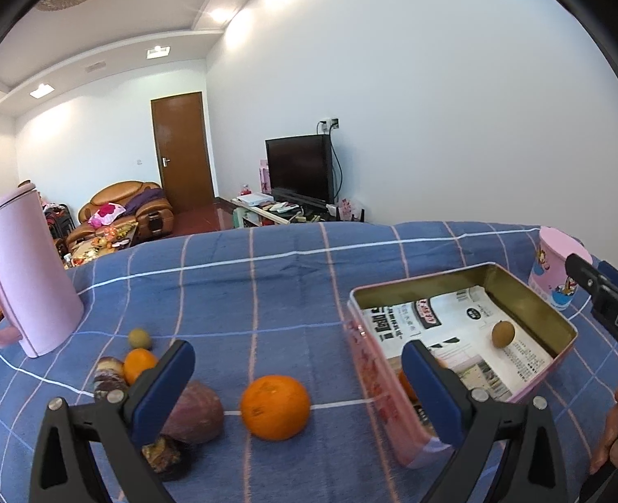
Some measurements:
the spot at pixel (491, 312) observed depth (millimeters): 228
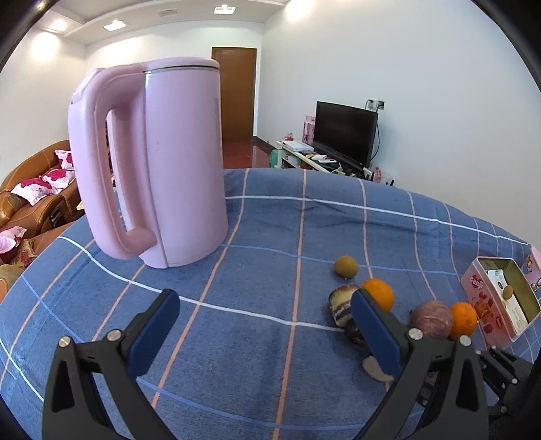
the spot at pixel (136, 204) observed depth (millimeters): 165
